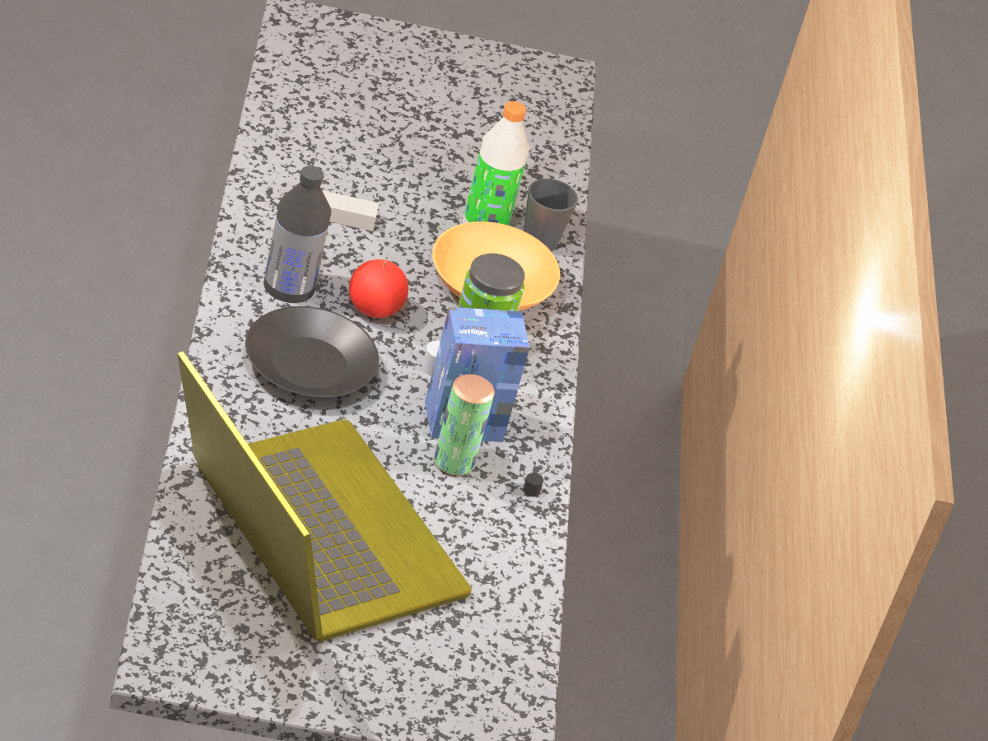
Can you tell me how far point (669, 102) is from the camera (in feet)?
17.72

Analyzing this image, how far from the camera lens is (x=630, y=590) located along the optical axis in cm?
439.3

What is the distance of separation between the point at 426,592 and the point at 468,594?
5.5cm

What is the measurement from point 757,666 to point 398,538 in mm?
535

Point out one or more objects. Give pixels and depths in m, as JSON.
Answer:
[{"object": "bowl", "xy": [496, 240], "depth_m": 3.938}, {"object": "bottle", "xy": [499, 169], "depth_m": 3.892}]

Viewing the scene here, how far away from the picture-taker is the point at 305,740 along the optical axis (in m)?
3.25

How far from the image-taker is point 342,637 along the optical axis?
3353 mm

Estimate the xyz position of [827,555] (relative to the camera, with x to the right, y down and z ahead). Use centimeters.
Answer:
(40.0, 22.2, 339.6)

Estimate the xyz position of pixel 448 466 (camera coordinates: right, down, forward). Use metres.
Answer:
(-0.058, 0.122, 3.588)

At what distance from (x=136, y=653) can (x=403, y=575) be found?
35.3cm

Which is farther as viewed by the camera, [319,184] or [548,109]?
[548,109]

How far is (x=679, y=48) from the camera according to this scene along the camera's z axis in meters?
5.54

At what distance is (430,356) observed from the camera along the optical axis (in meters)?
3.72

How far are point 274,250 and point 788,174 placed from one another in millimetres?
847

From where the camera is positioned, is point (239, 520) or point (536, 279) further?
point (536, 279)

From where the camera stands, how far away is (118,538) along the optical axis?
4252mm

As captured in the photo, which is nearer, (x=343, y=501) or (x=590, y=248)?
(x=343, y=501)

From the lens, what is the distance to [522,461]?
3.65m
